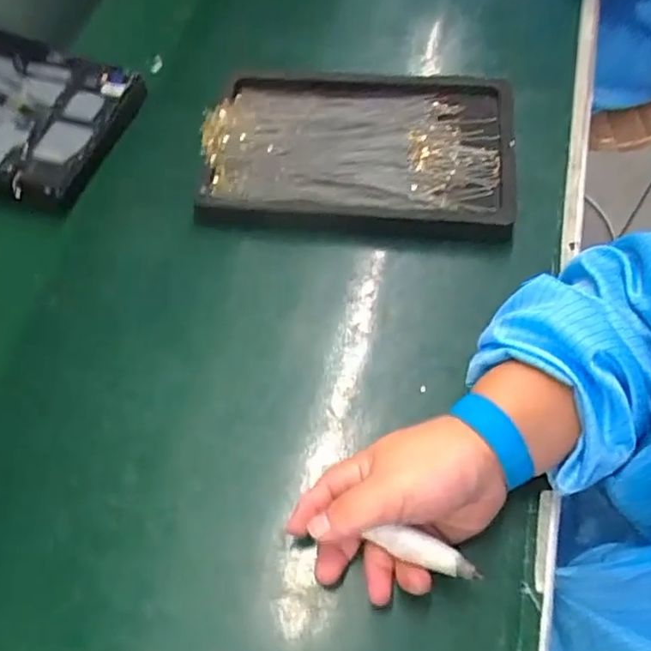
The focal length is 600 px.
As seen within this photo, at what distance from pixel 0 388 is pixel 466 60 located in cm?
47.6

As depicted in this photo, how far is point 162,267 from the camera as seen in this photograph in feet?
1.493

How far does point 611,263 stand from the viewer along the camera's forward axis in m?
0.365

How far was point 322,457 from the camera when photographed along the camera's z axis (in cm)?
39.1

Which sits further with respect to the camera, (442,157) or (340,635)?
(442,157)

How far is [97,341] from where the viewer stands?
0.435m

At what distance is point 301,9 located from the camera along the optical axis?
941 mm

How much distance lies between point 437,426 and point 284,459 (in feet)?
0.376

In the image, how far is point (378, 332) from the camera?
43.6 cm

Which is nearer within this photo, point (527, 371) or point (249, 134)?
point (527, 371)

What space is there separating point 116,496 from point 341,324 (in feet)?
0.639

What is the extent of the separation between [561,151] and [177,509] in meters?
0.396

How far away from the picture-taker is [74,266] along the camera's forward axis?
1.530ft

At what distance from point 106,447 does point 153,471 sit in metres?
0.036

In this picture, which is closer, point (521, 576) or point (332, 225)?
point (521, 576)

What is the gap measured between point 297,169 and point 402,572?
1.023 feet

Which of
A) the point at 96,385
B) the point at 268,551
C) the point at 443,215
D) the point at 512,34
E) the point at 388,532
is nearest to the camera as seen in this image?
the point at 388,532

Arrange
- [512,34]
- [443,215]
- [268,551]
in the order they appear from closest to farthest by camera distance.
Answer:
[268,551]
[443,215]
[512,34]

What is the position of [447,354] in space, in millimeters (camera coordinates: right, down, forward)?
(86, 21, 425)

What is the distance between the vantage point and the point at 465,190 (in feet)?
1.532

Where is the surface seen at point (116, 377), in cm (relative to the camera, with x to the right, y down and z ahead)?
(-14.8, 3.7, 41.8)

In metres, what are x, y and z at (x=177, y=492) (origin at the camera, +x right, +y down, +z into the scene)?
(-0.097, 0.109, 0.387)

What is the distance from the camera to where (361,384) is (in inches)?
16.55
